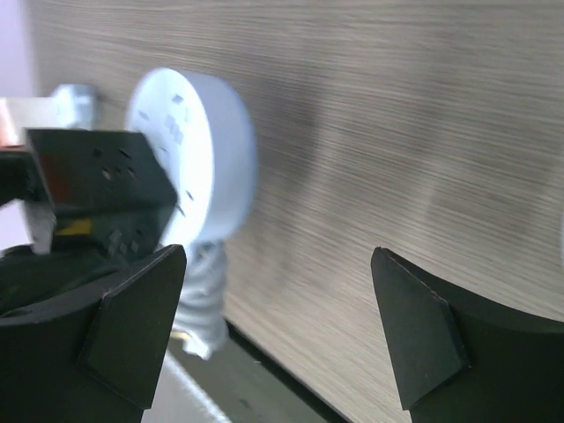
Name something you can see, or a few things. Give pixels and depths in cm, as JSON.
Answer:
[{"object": "plug", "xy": [227, 150], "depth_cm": 16.7}]

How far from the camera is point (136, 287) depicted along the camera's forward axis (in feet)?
0.328

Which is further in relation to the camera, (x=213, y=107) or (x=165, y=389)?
(x=165, y=389)

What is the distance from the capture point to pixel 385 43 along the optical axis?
177mm

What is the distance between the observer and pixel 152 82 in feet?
0.620

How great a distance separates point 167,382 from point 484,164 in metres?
0.469

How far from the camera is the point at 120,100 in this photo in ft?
1.230

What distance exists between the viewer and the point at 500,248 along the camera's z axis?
16.4 cm

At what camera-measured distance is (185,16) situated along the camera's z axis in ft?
0.896

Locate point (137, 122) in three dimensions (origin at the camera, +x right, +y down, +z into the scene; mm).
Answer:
(-88, -54, 208)

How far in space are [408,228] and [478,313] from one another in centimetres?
12.0

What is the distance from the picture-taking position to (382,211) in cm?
20.0

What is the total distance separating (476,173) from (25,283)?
0.693 feet

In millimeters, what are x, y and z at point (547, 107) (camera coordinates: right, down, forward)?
(109, -43, 140)

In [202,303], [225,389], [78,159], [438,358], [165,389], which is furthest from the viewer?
[165,389]

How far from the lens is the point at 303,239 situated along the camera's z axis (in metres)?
0.246

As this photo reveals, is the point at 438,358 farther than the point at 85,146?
No

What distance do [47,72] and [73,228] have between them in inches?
18.72
